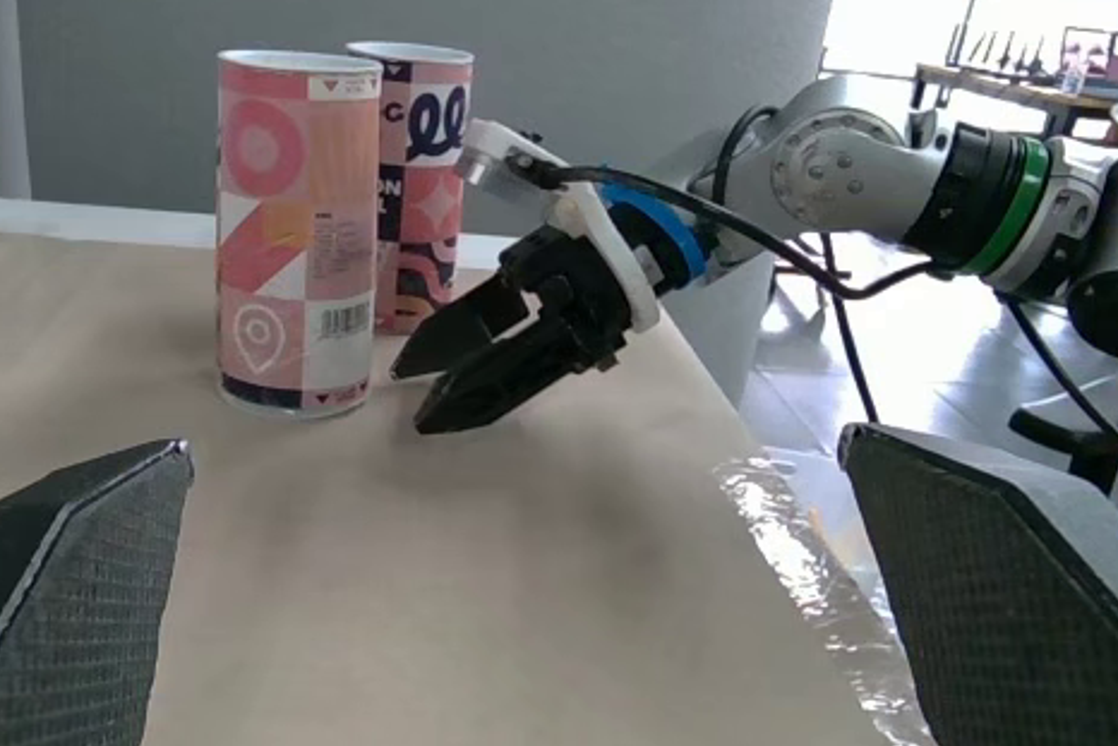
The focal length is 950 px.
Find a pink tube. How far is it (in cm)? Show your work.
Pixel: (296, 233)
Edges: (216, 232), (374, 235)
Size in the image = √((374 − 216)² + (235 − 232)²) = 158 px
Actual size ≈ 6.7 cm
Distance from the camera = focal length × actual size / size in the image = 950 × 6.7 / 158 = 40.3 cm
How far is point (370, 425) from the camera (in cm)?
41.4
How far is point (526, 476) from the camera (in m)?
0.388
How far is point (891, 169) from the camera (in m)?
0.387
